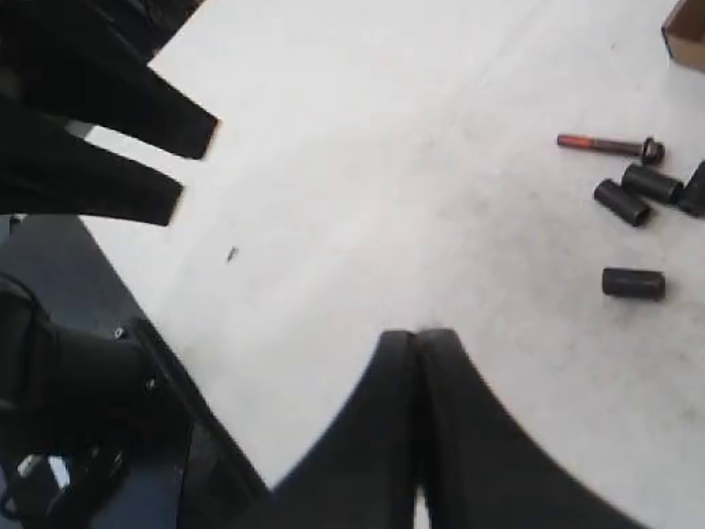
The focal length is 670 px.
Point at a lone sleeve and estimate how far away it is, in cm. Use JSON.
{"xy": [633, 283], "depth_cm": 40.4}
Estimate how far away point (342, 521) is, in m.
0.064
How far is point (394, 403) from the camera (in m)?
0.089
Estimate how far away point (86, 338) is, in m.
0.545
